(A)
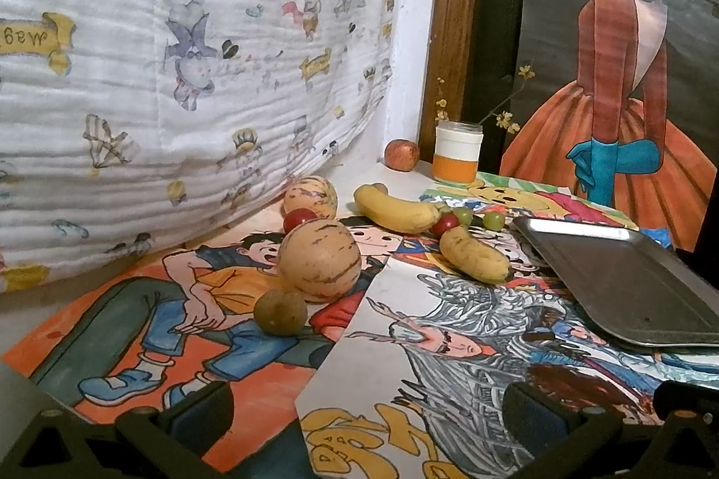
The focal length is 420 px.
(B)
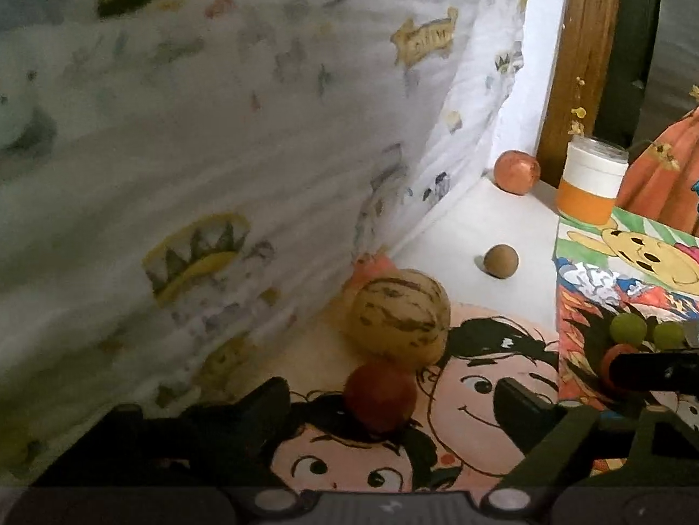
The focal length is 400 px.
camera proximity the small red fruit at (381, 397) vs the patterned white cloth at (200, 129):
the patterned white cloth
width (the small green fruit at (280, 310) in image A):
2.9 cm
